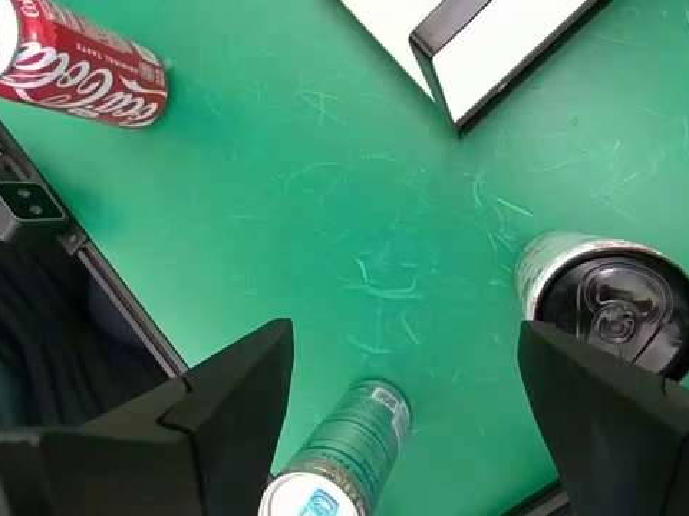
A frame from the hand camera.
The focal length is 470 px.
### Guess how far the green can @ (333, 466) is from the lens. Round it.
Around 24 cm.

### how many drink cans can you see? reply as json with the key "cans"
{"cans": 3}

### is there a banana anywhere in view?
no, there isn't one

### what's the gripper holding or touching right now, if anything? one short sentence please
the gripper isn't holding anything.

